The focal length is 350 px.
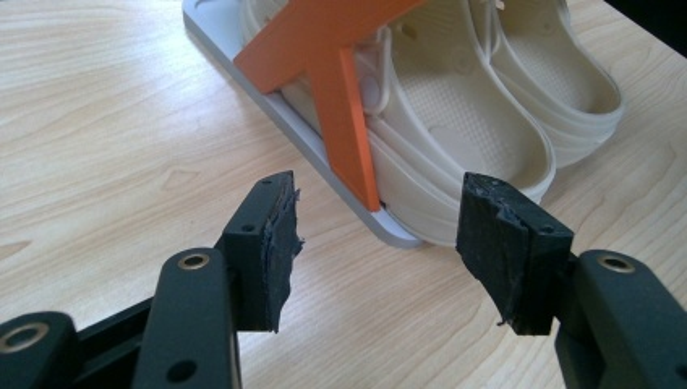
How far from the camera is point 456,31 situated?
21.1cm

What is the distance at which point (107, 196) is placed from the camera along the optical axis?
188 mm

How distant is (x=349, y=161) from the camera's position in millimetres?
195

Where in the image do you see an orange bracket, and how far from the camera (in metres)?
[339,89], 0.173 metres

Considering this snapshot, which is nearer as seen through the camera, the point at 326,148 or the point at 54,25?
the point at 326,148

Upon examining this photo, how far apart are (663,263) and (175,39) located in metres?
0.391

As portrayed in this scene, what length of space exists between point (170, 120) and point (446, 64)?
0.178m

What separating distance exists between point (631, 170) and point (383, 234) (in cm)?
24.5

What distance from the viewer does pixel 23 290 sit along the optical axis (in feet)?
0.514

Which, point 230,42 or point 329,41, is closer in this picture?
point 329,41

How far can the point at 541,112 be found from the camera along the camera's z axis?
21.6cm

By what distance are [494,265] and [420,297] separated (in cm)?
11.7

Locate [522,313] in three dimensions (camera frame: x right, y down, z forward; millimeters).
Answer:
(40, 27, 79)

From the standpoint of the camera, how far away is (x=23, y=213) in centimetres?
17.4

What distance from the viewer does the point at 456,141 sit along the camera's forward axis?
8.04 inches

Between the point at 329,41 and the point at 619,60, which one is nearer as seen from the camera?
the point at 329,41

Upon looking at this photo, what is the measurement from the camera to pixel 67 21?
246mm

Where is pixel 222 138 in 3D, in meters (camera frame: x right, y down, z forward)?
(-0.077, -0.036, 0.223)
